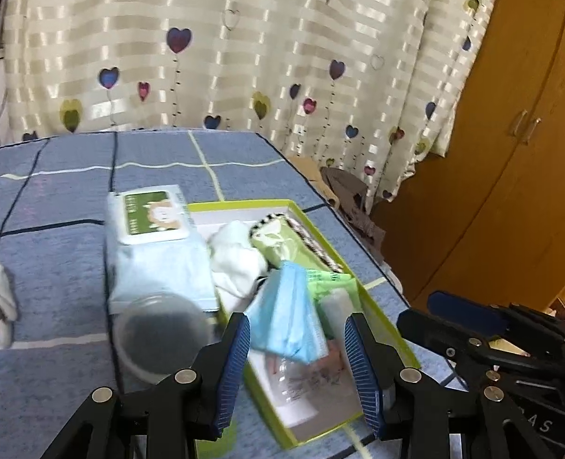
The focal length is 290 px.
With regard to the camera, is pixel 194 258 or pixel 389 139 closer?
pixel 194 258

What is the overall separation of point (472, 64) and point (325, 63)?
0.540 metres

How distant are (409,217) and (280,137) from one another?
0.598 m

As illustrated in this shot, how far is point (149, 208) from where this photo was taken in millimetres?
257

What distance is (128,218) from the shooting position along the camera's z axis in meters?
0.238

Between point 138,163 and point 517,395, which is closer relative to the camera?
point 517,395

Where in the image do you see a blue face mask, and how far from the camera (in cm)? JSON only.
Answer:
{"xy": [292, 313], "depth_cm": 21.3}

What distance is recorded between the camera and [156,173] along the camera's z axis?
43.3 cm

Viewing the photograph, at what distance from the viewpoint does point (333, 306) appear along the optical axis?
24.6 centimetres

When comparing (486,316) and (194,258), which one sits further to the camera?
(194,258)

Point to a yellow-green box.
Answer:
(390, 339)

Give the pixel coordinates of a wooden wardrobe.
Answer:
(531,121)

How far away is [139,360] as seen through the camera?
0.156 metres

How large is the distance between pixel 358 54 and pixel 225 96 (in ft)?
1.388

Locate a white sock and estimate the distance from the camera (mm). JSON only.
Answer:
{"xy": [236, 257], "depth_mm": 276}

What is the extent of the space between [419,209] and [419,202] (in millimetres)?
27

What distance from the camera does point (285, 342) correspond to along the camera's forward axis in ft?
0.644

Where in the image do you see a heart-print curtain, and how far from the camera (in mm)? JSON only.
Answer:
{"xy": [226, 27], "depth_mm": 510}

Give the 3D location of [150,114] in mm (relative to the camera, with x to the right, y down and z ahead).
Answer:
(-317, -278, 601)

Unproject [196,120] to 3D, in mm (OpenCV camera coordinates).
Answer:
(-215, -274, 662)

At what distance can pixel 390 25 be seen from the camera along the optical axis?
2.123ft

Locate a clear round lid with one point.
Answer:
[161, 336]

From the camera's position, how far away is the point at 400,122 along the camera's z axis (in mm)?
881
